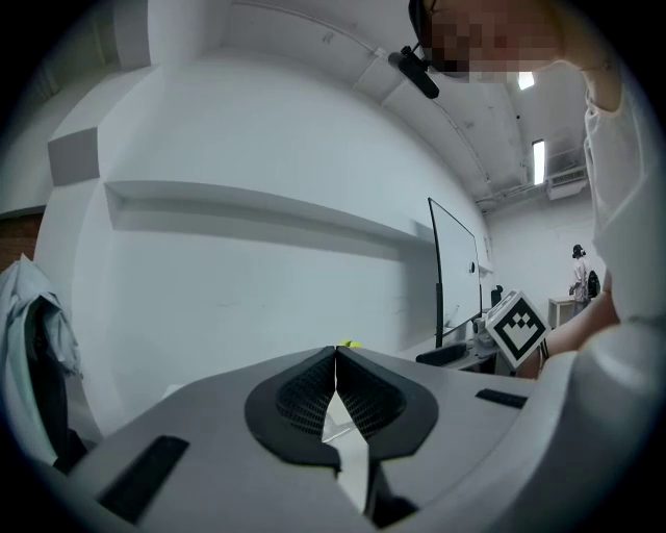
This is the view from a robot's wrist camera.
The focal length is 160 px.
Q1. Point <200, 273>: less than 300 mm from camera?
A1. no

Q2. How far from the camera would you say point <333, 125> is (millimeters)? A rough figure will do. Just the number.
A2. 805

Q3. Given 900 mm, is point <288, 167> nearer the camera than that?
A3. yes

Q4. Camera-to-point <449, 330> range (millimeters)? A rough figure will do. Just the number.
A4. 763

Q5. the depth at point <380, 268> (millimeters)? A rough figure will do. Just the number.
A5. 1001

Q6. How far off is point <198, 210> from whoever took this picture (millimeters)? A rough figure will do. Just the number.
A6. 532

Q7. what depth is point <218, 344> at
In millimeters, please. A rough figure will do. Just the number.
A7. 504

